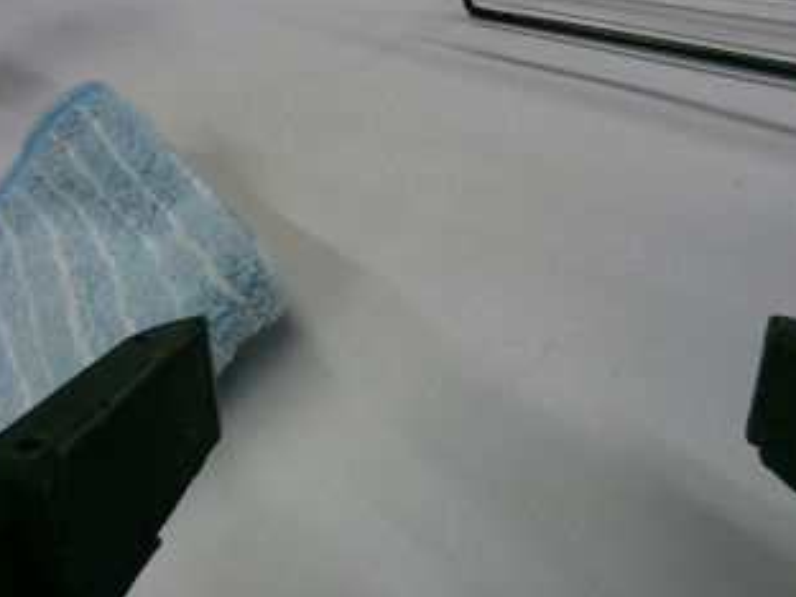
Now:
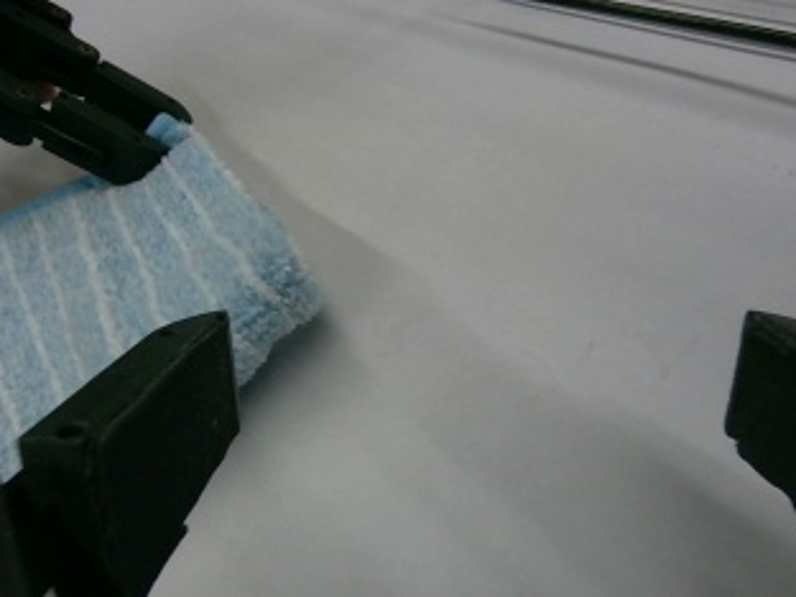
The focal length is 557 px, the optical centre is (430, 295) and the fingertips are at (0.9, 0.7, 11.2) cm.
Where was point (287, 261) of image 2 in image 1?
[251, 262]
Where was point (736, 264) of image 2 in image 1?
[685, 267]
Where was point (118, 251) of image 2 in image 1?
[92, 259]
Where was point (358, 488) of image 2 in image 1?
[322, 486]
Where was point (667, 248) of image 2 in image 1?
[621, 254]
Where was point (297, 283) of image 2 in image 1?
[261, 284]
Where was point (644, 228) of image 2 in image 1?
[600, 235]
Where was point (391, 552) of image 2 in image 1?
[355, 548]
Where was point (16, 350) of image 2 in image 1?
out of view
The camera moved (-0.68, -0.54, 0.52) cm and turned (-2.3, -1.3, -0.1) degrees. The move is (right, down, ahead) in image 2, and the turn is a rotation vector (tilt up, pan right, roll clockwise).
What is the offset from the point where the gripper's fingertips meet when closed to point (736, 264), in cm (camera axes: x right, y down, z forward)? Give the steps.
In image 1: (685, 267)
Lens distortion: small
With the camera's turn undone = (685, 267) rotated by (2.3, 1.3, 0.1) degrees = (701, 245)
Disparity in x = 701 - 736 = -35 px
Pixels from centre = 701 - 430 = 271 px
Depth = (focal length * move right - pixels from centre * move ahead) / disparity = (557 * (-0.68) - 271 * 0.52) / (-35) = (-378.76 - 140.92) / (-35) = -519.68 / (-35) = 14.8 cm
Right of the camera = (x - centre x) * depth / focal length = (736 - 430) * 14.8 / 557 = 8.1 cm
Down from the camera = (y - centre y) * depth / focal length = (264 - 295) * 14.8 / 557 = -0.8 cm
From the fingertips = (right, down, depth) - fingertips = (8.1, -0.8, 14.8) - (0.9, 0.7, 11.2) = (7.2, -1.5, 3.6) cm
Between the fingers? no
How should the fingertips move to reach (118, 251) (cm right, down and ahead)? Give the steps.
In image 1: (92, 259)
Lens distortion: small
With the camera's turn undone = (92, 259) rotated by (2.3, 1.3, 0.1) degrees = (108, 237)
Disparity in y = 237 - 251 = -14 px
Pixels from centre = 237 - 295 = -58 px
Depth = (focal length * move down - pixels from centre * move ahead) / disparity = (557 * (-0.54) - (-58) * 0.52) / (-14) = (-300.78 - (-30.16)) / (-14) = -270.62 / (-14) = 19.3 cm
Right of the camera = (x - centre x) * depth / focal length = (118 - 430) * 19.3 / 557 = -10.8 cm
Down from the camera = (y - centre y) * depth / focal length = (251 - 295) * 19.3 / 557 = -1.5 cm
From the fingertips = (right, down, depth) - fingertips = (-10.8, -1.5, 19.3) - (0.9, 0.7, 11.2) = (-11.7, -2.2, 8.1) cm
Between the fingers? no
